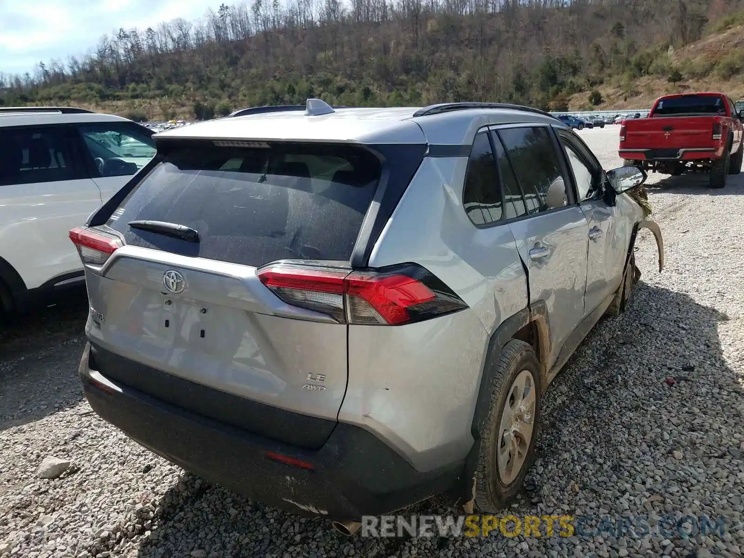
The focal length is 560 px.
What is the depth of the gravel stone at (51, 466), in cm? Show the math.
Edges: (38, 467), (69, 467)
Actual span: about 16.6 cm
Span in the image = 69 - 38 = 31 px
Distance = focal length * actual span / span in the image = 560 * 16.6 / 31 = 299.9 cm
